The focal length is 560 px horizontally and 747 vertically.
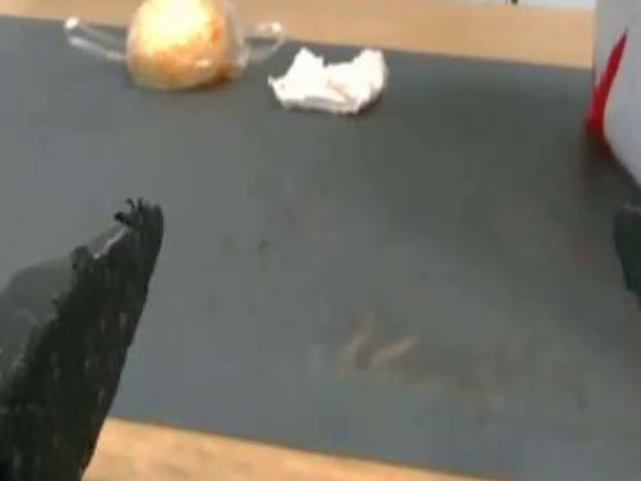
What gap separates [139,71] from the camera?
425mm

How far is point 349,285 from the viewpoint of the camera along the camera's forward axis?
10.23 inches

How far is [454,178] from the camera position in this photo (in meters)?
0.34

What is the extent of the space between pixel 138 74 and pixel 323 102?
144mm

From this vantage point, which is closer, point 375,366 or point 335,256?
point 375,366

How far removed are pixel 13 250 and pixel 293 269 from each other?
138 mm

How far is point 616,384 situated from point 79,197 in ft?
0.91

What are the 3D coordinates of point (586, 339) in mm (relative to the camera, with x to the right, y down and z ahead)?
(113, 31, 230)

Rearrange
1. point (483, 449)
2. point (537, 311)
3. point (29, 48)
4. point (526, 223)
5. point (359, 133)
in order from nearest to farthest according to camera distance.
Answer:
point (483, 449) < point (537, 311) < point (526, 223) < point (359, 133) < point (29, 48)

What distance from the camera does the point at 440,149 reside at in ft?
1.20

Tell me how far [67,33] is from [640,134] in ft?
1.65

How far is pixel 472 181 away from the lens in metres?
0.33

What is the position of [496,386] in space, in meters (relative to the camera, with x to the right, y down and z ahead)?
(0.069, 0.042, 0.214)

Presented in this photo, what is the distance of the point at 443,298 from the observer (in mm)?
252

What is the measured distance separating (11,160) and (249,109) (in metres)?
0.16

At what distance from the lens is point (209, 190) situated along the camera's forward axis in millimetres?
324

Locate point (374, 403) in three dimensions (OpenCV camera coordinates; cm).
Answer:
(2.0, 4.6, 21.0)

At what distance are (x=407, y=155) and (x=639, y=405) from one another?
0.619 feet

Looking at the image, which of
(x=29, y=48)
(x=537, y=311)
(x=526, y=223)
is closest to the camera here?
(x=537, y=311)

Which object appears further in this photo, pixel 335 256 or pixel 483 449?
pixel 335 256

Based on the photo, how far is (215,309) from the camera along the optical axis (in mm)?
248

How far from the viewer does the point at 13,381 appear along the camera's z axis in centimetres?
7.8

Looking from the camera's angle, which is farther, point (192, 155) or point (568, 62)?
point (568, 62)
